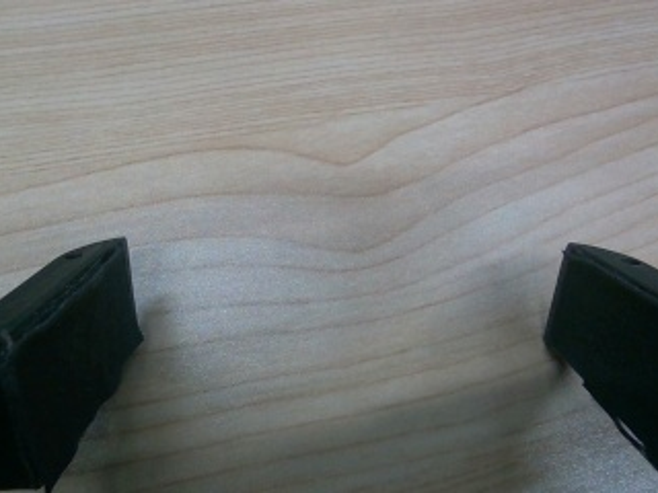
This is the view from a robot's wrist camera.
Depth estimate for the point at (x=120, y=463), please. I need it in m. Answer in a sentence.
The camera is separated from the point at (x=120, y=463) by 0.089 meters.
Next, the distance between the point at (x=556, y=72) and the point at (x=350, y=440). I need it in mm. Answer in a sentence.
From the point at (x=556, y=72) to the point at (x=350, y=440) it is 121 millimeters.
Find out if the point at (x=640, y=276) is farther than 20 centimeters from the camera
no
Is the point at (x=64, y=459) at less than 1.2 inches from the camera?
no
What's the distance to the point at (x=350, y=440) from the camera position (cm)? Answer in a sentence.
The estimated depth of the point at (x=350, y=440) from the camera is 9.3 centimeters.
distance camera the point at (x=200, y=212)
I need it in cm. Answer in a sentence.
The point at (x=200, y=212) is at a depth of 11.2 centimeters.
